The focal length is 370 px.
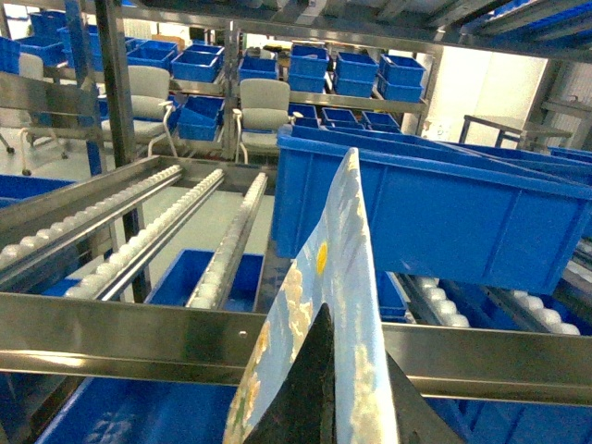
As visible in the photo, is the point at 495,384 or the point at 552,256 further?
the point at 552,256

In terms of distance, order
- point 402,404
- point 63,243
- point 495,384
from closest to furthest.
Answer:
point 402,404
point 495,384
point 63,243

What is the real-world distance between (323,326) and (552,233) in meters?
0.579

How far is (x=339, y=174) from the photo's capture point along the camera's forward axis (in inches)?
5.75

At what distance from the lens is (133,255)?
1.919 ft

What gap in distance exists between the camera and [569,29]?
3.098 feet

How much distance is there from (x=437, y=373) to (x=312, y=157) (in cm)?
30.7

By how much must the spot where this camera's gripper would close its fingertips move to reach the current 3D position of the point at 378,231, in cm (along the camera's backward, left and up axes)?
(-42.9, -9.7, 1.9)

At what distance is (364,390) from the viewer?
0.065 metres

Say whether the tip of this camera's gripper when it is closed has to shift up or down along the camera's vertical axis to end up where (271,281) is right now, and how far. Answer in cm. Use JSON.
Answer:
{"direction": "down", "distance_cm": 4.6}

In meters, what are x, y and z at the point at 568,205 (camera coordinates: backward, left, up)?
(-0.522, -0.373, 0.033)

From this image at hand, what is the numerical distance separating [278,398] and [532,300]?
0.598 m

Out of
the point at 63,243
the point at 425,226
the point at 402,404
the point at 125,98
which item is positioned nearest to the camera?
the point at 402,404

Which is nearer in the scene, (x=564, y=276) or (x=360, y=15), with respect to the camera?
(x=564, y=276)

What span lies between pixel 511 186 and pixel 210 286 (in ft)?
1.425

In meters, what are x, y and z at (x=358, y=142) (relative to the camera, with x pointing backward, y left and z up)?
(-0.783, -0.113, 0.183)

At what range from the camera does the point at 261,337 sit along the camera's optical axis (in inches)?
7.25

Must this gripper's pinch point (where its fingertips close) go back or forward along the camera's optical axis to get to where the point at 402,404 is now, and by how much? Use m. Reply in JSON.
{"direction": "back", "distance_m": 0.035}

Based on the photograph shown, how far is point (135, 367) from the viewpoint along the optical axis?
16.15 inches

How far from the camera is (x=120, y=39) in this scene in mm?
953

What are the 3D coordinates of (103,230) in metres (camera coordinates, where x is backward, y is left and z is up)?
(-0.772, 0.425, -0.004)

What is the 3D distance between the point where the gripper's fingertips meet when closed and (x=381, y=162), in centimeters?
40.9

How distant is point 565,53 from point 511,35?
190mm

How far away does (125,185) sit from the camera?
995 millimetres

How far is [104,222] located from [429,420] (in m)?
0.828

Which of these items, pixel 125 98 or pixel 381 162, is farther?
pixel 125 98

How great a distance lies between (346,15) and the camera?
104.7cm
